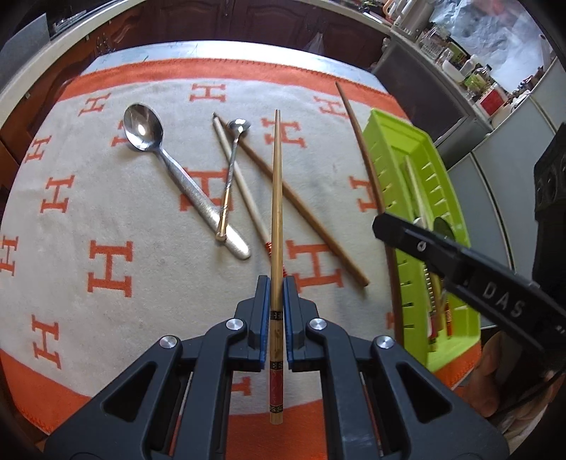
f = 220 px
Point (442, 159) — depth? 23.9 inches
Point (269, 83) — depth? 10.7 inches
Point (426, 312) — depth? 5.4 inches
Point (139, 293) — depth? 5.3 inches
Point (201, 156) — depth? 7.7 inches
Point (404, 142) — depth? 10.8 inches
